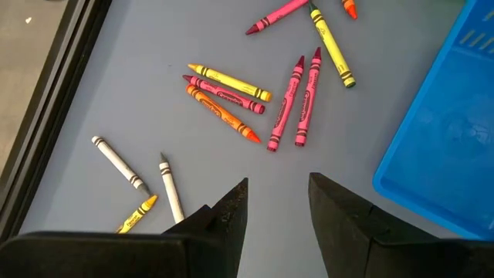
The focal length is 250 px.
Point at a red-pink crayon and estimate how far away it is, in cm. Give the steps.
Location: (282, 119)
Edges: (271, 151), (303, 56)
Size in the image = √((303 − 271)² + (151 − 56)²) = 100 px
Physical size ≈ 9.0 cm
Distance from the camera = focal length × physical size / size in the image = 250 × 9.0 / 100 = 22.5 cm
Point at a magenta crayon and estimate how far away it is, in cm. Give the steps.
Location: (307, 105)
Edges: (299, 146), (319, 47)
Size in the image = √((319 − 299)² + (146 − 47)²) = 101 px
Physical size ≈ 9.2 cm
Distance from the camera = focal length × physical size / size in the image = 250 × 9.2 / 101 = 22.8 cm
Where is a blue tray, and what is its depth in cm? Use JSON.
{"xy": [434, 174], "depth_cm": 19.5}
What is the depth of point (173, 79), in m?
0.260
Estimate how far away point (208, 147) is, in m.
0.242
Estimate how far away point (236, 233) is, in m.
0.073
